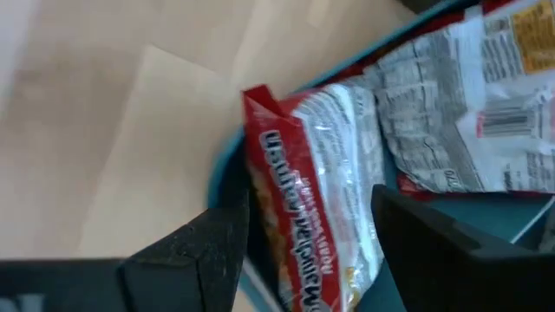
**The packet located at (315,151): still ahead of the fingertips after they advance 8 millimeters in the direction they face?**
yes

